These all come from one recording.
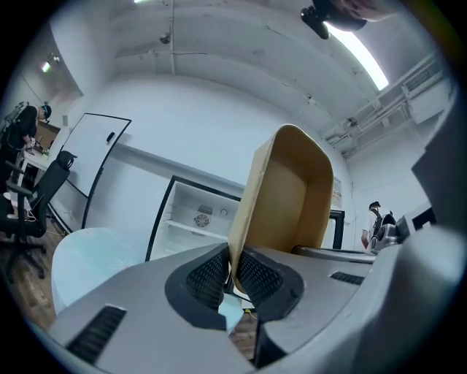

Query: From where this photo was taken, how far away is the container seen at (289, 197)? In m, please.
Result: 0.14 m.
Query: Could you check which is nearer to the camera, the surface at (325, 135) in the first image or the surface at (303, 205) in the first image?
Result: The surface at (303, 205) in the first image.
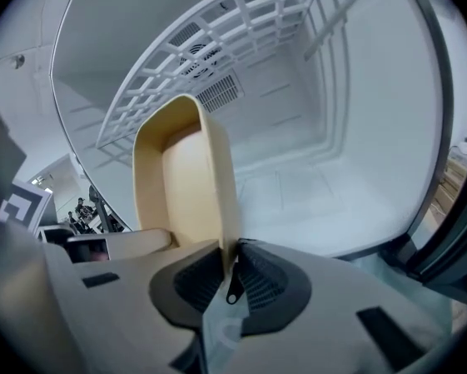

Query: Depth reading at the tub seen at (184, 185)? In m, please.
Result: 0.14 m.
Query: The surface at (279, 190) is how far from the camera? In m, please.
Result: 0.19 m.
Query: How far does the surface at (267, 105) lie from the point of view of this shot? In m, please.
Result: 0.20 m.
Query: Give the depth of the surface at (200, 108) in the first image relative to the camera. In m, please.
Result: 1.20 m.
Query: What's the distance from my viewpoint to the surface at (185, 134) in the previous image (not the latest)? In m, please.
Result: 1.07 m.
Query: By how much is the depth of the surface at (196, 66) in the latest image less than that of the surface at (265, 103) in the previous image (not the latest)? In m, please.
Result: 1.38 m.
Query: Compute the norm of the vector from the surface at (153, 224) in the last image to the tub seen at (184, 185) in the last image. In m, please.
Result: 0.07 m.
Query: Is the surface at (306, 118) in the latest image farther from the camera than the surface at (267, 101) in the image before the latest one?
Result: No.
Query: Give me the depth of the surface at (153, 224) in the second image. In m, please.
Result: 0.14 m.
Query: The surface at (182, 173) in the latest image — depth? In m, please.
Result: 0.14 m.
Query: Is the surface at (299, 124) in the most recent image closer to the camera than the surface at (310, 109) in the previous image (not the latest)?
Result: Yes.
